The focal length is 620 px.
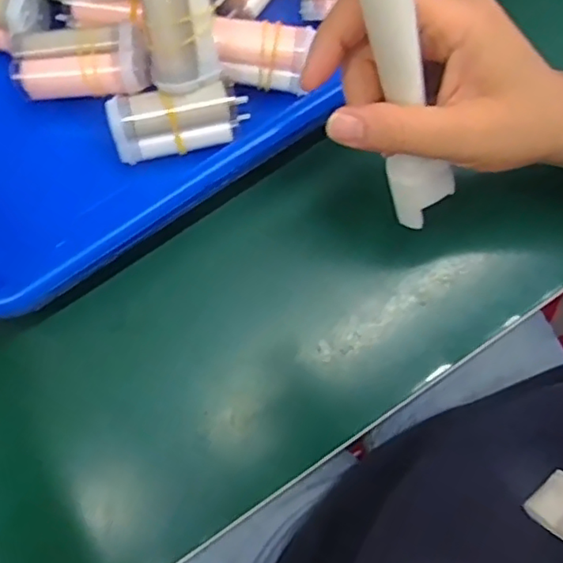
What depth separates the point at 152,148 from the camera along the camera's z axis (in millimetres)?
326

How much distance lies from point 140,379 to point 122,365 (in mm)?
19

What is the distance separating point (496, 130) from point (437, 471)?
0.16 meters

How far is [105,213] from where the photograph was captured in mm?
340

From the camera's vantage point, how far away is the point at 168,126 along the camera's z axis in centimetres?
32.1

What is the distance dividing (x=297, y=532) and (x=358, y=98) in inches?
13.10

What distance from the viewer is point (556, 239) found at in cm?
37.1

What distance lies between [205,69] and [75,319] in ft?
0.61

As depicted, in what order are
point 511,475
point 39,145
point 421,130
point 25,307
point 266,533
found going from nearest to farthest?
point 421,130 < point 511,475 < point 25,307 < point 39,145 < point 266,533

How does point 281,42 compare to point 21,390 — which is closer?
point 281,42

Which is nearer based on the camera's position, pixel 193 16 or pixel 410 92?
pixel 410 92

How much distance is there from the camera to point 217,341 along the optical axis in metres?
0.46

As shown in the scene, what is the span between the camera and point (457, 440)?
0.995 feet

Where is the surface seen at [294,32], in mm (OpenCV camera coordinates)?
(7, -131, 325)

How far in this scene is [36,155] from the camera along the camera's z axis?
36.4 centimetres

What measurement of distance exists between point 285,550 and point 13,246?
0.29m

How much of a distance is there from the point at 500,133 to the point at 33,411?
0.32m

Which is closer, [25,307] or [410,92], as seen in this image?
[410,92]

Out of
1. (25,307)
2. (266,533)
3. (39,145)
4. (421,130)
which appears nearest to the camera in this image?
(421,130)

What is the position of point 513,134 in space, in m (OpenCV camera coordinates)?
(0.094, -0.059, 0.249)

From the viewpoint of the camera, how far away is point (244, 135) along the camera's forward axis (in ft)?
1.10

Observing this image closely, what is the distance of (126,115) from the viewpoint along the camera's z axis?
1.029ft

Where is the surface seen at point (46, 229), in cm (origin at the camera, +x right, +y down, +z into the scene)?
(-12.9, -2.9, 34.1)
